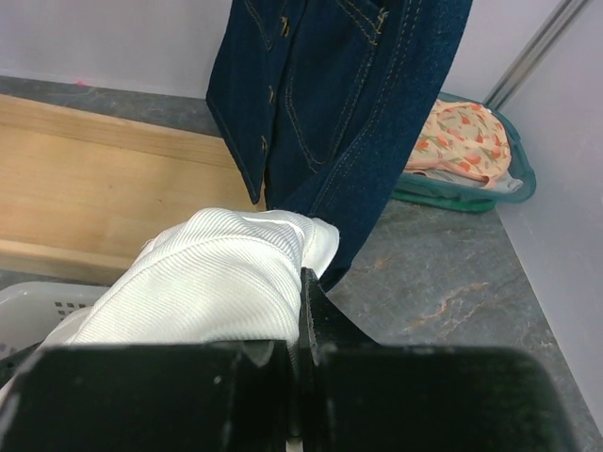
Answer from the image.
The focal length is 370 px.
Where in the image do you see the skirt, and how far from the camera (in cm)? (207, 282), 10.4 cm
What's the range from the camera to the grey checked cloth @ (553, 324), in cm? No grey checked cloth visible
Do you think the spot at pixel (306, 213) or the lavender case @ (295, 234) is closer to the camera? No lavender case in this image
